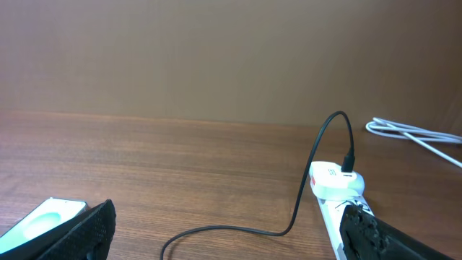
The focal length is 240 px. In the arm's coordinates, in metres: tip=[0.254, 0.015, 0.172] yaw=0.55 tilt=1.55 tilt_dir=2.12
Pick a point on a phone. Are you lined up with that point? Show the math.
Phone: at (56, 209)
Going straight down, the gripper lands: below the image
Error right in the image ≈ -0.242 m
Error up in the image ≈ 0.176 m
Image right, in the arm's axes = (cos(yaw), sin(yaw)) = (cos(0.55), sin(0.55)) = (0.853, 0.523)
Image up, in the arm's axes = (-sin(yaw), cos(yaw)) = (-0.523, 0.853)
Move = error right × image right + error up × image up = -0.242 × (0.853, 0.523) + 0.176 × (-0.523, 0.853) = (-0.298, 0.024) m
New position = tip + move = (0.254, 0.015) + (-0.298, 0.024) = (-0.044, 0.039) m
Length of the move = √((-0.298)² + 0.024²) = 0.299 m
Lined up (within 0.02 m)? 0.299 ≥ 0.02, so no
